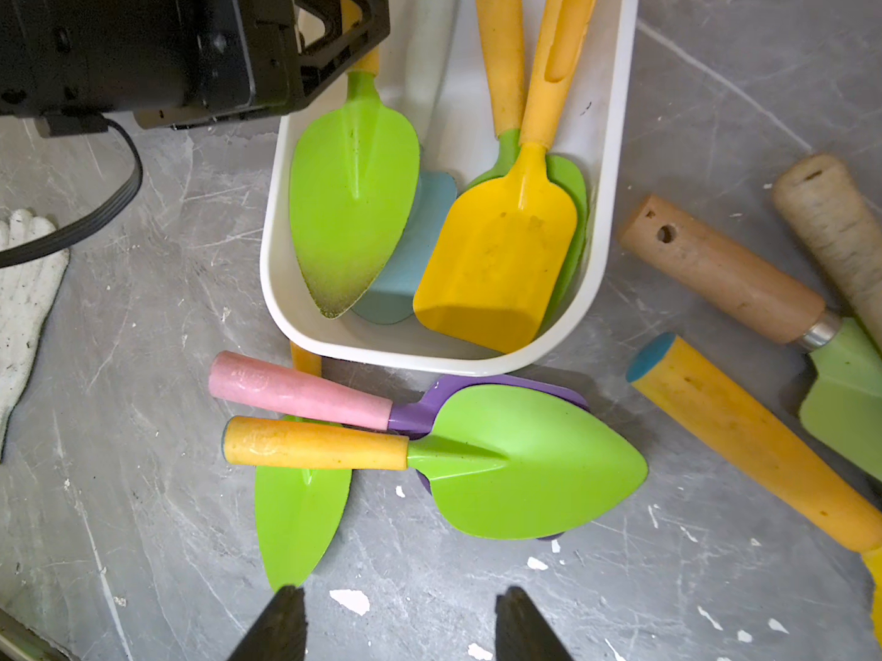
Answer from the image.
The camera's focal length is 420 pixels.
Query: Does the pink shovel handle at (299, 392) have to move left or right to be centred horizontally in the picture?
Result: right
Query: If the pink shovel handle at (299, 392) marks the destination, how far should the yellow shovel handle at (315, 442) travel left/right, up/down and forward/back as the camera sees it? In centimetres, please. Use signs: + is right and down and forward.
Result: -0.9, -2.5, +0.3
